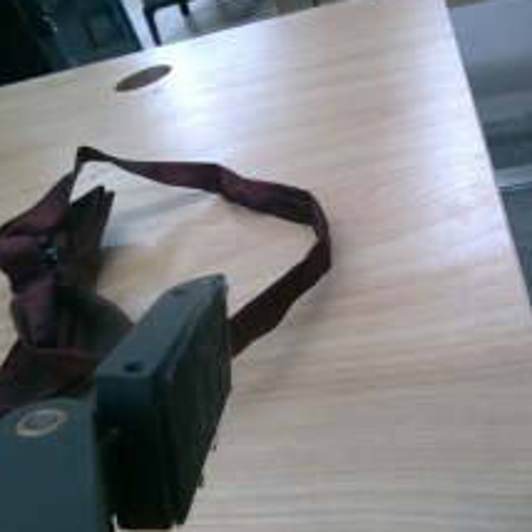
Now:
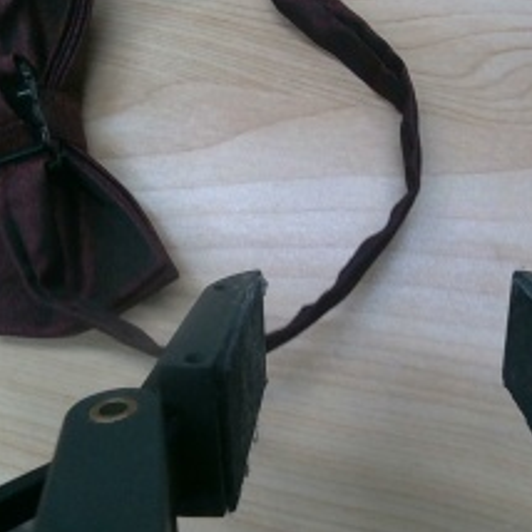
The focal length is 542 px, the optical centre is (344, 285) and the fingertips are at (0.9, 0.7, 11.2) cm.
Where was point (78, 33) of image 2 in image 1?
[94, 234]
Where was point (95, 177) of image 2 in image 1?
[90, 297]
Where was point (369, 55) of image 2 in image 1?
[289, 201]
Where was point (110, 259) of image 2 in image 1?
[95, 342]
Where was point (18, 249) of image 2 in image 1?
[24, 328]
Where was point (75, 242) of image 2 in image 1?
[71, 337]
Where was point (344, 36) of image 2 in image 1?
[271, 198]
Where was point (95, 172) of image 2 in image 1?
[91, 296]
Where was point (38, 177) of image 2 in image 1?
[48, 285]
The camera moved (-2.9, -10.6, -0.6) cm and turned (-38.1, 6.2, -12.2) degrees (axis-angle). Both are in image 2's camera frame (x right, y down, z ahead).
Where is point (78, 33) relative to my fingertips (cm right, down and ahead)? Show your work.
Same point in image 1: (94, 234)
Lens distortion: small
With the camera's turn undone = (94, 234) rotated by (38.1, -6.2, 12.2) degrees = (-39, -357)
Parallax in y = -357 - 33 = -390 px
Pixels from centre = -357 - 285 = -642 px
Depth = (focal length * move down - pixels from centre * move ahead) / parallax = (542 * (-10.6) - (-642) * (-0.6)) / (-390) = (-5745.2 - 385.2) / (-390) = -6130.4 / (-390) = 15.7 cm
Right of the camera = (x - centre x) * depth / focal length = (78 - 344) * 15.7 / 542 = -7.7 cm
Down from the camera = (y - centre y) * depth / focal length = (33 - 285) * 15.7 / 542 = -7.3 cm
Offset = (right, down, depth) - fingertips = (-7.7, -7.3, 15.7) - (0.9, 0.7, 11.2) = (-8.6, -8.0, 4.5) cm
Between the fingers? no
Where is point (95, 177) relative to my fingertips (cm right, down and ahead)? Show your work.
Same point in image 1: (90, 297)
Lens distortion: small
With the camera's turn undone = (90, 297) rotated by (38.1, -6.2, 12.2) degrees = (-28, -229)
Parallax in y = -229 - 177 = -406 px
Pixels from centre = -229 - 285 = -514 px
Depth = (focal length * move down - pixels from centre * move ahead) / parallax = (542 * (-10.6) - (-514) * (-0.6)) / (-406) = (-5745.2 - 308.4) / (-406) = -6053.6 / (-406) = 14.9 cm
Right of the camera = (x - centre x) * depth / focal length = (95 - 344) * 14.9 / 542 = -6.8 cm
Down from the camera = (y - centre y) * depth / focal length = (177 - 285) * 14.9 / 542 = -3.0 cm
Offset = (right, down, depth) - fingertips = (-6.8, -3.0, 14.9) - (0.9, 0.7, 11.2) = (-7.7, -3.7, 3.7) cm
Between the fingers? no
